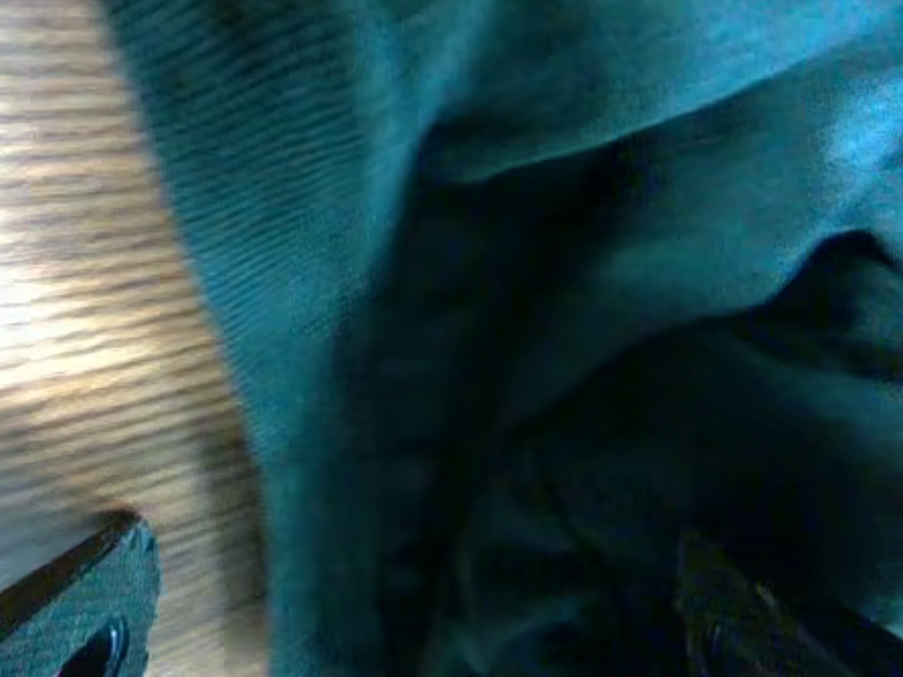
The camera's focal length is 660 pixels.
Need the left-right offset of the garment near (x=554, y=168) wrt the fingertips. Answer in mm. Tell me briefly.
Probably 19 mm right.
How far is the garment near (x=554, y=168) displaced vertically from the end effector's aim, in the end effector frame, in mm? Tell me briefly.
The garment near (x=554, y=168) is 52 mm up.
gripper pushed 31 mm where it points... still short of the garment near (x=554, y=168)? (yes/no)
no
